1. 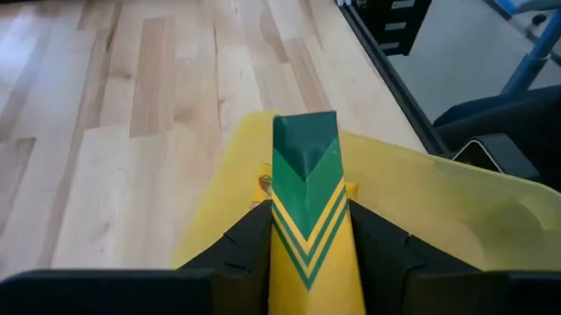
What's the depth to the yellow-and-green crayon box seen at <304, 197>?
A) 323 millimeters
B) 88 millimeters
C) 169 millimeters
B) 88 millimeters
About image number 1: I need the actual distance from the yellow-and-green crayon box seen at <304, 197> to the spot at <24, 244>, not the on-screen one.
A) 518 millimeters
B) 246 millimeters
B) 246 millimeters
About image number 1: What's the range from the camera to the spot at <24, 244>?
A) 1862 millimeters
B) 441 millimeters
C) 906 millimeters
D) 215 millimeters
D) 215 millimeters
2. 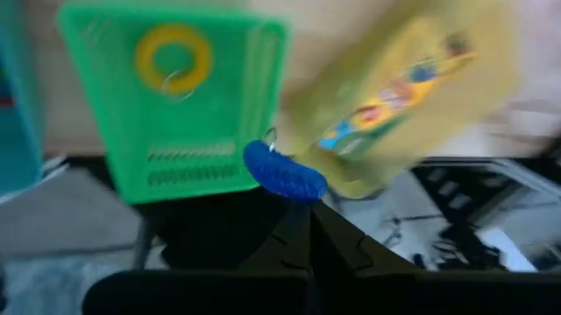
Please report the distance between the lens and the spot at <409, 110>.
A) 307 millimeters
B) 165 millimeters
A) 307 millimeters
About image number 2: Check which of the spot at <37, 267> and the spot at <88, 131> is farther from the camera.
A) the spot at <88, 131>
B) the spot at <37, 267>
B) the spot at <37, 267>
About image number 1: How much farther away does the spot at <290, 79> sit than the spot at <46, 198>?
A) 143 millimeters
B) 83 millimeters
B) 83 millimeters
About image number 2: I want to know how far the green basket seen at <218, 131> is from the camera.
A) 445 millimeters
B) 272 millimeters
B) 272 millimeters
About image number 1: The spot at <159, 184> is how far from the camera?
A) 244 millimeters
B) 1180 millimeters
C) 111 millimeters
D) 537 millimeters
A) 244 millimeters
